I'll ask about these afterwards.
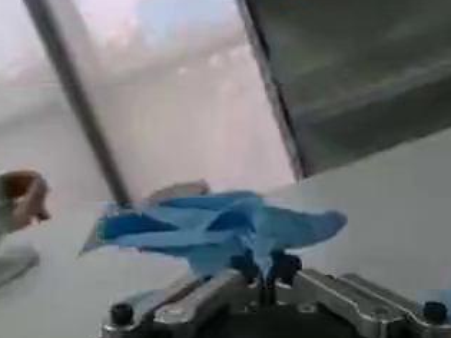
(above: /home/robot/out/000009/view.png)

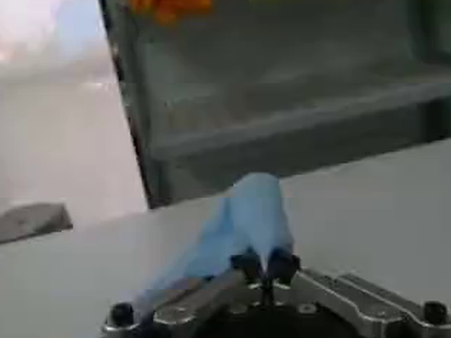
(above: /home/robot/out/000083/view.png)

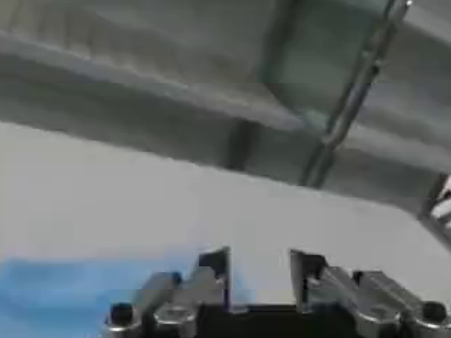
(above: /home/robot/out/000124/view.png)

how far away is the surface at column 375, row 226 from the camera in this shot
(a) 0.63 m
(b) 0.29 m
a
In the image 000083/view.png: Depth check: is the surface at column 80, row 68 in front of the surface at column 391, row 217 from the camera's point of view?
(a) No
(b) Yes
a
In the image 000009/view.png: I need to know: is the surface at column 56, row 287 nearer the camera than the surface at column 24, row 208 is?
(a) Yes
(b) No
a
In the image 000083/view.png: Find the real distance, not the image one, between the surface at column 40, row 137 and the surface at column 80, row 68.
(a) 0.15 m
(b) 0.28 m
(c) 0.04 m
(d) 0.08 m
b
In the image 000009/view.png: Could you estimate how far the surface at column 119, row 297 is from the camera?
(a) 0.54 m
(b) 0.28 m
a
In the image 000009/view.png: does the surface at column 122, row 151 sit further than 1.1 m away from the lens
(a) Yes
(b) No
a
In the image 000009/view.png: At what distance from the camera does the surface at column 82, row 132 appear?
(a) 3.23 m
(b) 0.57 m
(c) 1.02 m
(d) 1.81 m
d
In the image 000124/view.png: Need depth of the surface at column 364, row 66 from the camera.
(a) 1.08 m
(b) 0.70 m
a
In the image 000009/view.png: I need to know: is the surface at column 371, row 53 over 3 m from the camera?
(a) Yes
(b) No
b
